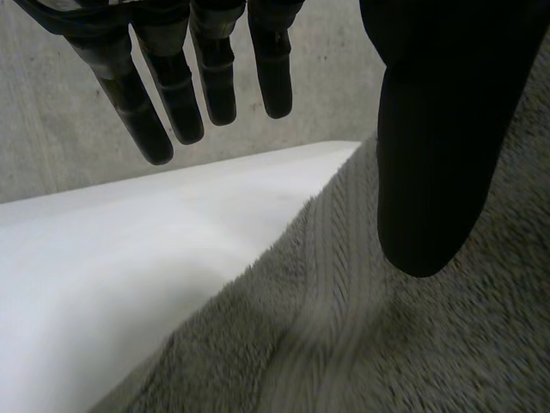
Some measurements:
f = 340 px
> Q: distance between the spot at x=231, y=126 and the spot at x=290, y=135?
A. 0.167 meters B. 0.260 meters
A
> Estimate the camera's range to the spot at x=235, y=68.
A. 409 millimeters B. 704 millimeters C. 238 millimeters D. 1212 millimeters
B
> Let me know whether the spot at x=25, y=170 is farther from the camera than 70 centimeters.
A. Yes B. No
B
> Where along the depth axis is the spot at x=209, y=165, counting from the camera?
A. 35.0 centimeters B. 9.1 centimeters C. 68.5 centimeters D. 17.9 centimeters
C
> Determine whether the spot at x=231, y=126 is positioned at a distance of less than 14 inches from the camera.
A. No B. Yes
A
